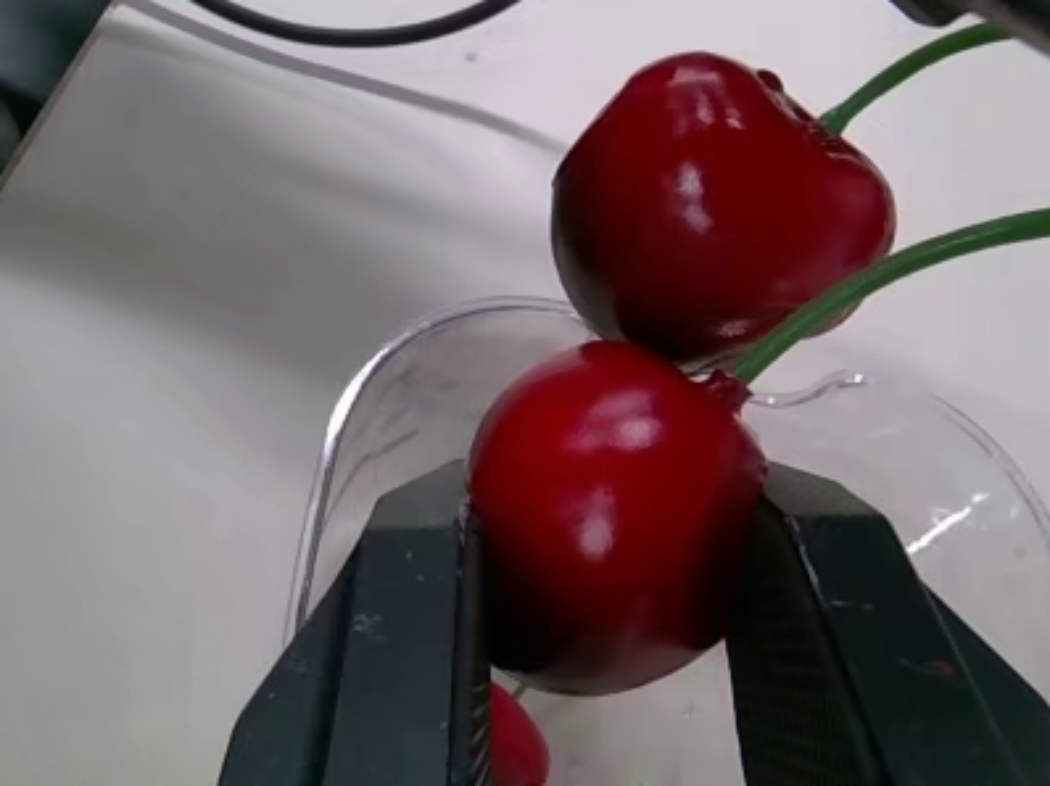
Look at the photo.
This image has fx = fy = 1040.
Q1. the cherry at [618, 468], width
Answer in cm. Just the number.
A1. 2.2

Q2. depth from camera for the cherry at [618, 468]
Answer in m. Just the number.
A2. 0.082

